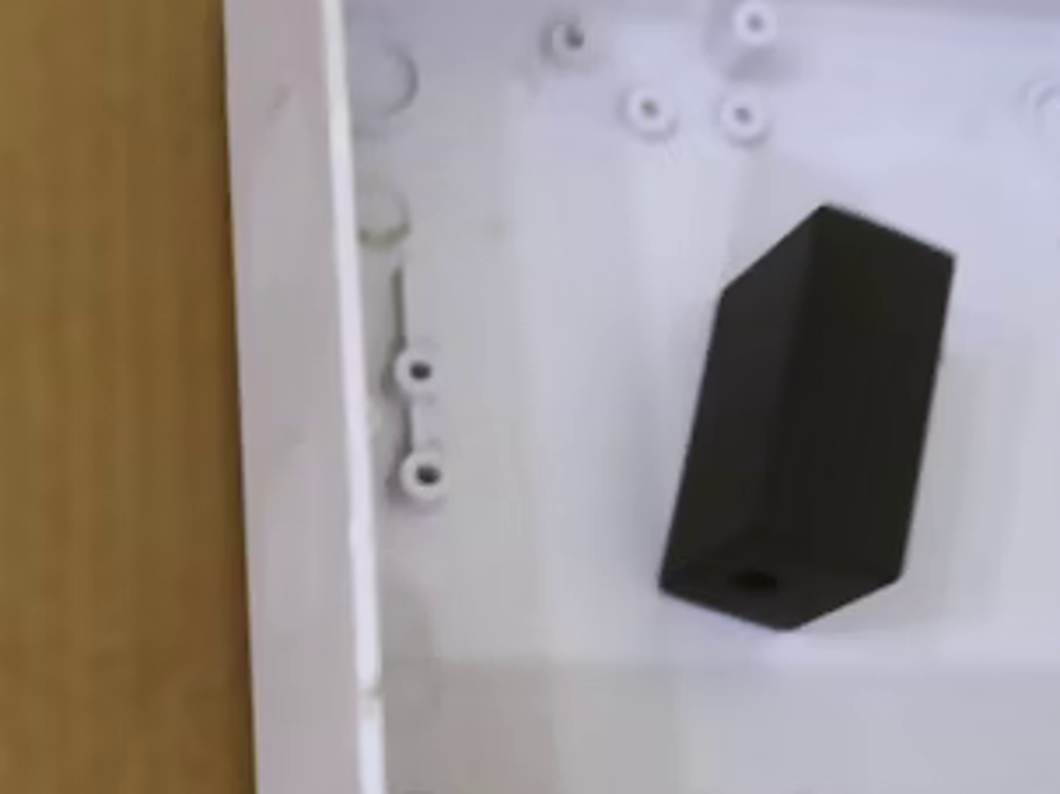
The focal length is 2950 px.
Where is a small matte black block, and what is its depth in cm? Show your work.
Position in the image: (799, 480)
Opposite edges: (770, 627), (857, 217)
Size in pixels = √((857 - 770)² + (627 - 217)²) = 419 px
True size ≈ 3.4 cm
Depth = focal length · true size / size in pixels = 2950 · 3.4 / 419 = 23.9 cm
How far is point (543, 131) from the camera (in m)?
0.259
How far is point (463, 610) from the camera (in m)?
0.239
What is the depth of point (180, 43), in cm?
26.2
